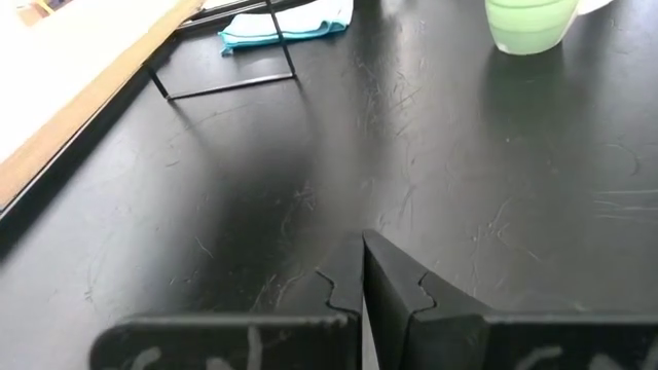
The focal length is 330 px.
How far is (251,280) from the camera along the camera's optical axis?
0.806ft

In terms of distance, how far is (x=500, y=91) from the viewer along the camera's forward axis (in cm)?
30.6

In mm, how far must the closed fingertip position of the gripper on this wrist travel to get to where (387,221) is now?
141

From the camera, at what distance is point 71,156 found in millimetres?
454

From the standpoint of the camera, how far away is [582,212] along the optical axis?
8.29 inches

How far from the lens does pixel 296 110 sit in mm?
379

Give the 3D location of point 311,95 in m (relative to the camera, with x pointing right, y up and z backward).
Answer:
(-0.024, 0.111, -0.392)

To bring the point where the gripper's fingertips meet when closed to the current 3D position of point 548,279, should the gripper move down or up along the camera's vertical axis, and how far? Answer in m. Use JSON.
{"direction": "down", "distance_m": 0.033}

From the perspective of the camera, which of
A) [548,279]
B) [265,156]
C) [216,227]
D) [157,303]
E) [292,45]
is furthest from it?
[292,45]

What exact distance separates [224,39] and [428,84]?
36.9 centimetres

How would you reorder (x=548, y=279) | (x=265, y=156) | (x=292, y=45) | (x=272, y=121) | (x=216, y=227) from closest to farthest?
(x=548, y=279) < (x=216, y=227) < (x=265, y=156) < (x=272, y=121) < (x=292, y=45)

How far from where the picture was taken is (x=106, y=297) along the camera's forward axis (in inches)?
10.76

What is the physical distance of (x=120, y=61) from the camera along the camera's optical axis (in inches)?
7.63

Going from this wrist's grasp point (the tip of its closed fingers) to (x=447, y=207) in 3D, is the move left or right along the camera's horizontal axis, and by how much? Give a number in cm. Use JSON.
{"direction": "right", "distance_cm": 7.4}

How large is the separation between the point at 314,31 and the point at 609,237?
44.0 centimetres

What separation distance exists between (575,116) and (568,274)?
0.469 ft

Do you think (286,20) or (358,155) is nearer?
(358,155)

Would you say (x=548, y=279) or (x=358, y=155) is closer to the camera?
(x=548, y=279)

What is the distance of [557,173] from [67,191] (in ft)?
1.673

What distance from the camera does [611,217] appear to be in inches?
8.00

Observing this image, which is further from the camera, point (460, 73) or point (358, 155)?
point (460, 73)

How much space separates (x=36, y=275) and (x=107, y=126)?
0.835 feet

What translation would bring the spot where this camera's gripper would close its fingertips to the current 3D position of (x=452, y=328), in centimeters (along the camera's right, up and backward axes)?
(0.6, 0.1, 6.6)

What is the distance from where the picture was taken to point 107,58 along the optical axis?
0.194m

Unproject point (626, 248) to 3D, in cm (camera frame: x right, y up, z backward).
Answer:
(17.0, -3.4, -18.9)

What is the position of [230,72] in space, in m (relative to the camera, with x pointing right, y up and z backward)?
(-0.150, 0.174, -0.495)

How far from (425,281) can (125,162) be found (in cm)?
43.7
